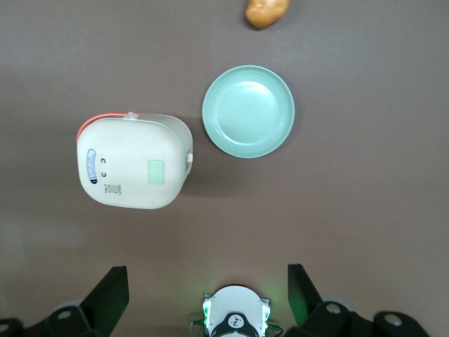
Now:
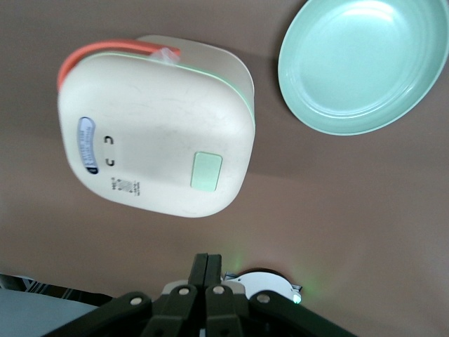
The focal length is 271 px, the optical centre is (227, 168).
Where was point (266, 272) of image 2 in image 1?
[235, 285]
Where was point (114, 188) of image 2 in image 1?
[106, 192]
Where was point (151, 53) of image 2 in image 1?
[124, 115]
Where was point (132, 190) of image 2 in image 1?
[116, 191]
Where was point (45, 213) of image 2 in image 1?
[54, 257]
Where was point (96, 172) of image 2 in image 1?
[96, 182]
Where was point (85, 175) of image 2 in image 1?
[89, 186]
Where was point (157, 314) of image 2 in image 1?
on the gripper
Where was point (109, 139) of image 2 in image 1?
[103, 160]
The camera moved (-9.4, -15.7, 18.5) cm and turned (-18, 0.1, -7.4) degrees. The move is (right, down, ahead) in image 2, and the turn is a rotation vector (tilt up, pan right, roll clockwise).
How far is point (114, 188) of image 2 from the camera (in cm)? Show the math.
Same point in image 1: (106, 192)
Lens distortion: small
Corrected for the turn = (106, 192) rotated by (18, -0.1, 7.4) degrees = (105, 89)
Disparity in y = 89 - 188 = -99 px
Pixels from centre = 89 - 168 = -79 px
Depth = (focal length * move down - pixels from centre * move ahead) / disparity = (271 * (-15.7) - (-79) * 18.5) / (-99) = (-4254.7 - (-1461.5)) / (-99) = -2793.2 / (-99) = 28.2 cm
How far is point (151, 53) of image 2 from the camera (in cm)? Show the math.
Same point in image 1: (124, 115)
Lens distortion: small
Corrected for the turn = (124, 115) rotated by (18, -0.1, 7.4) degrees = (125, 2)
Disparity in y = 2 - 53 = -51 px
Pixels from centre = 2 - 168 = -166 px
Depth = (focal length * move down - pixels from centre * move ahead) / disparity = (271 * (-15.7) - (-166) * 18.5) / (-51) = (-4254.7 - (-3071)) / (-51) = -1183.7 / (-51) = 23.2 cm
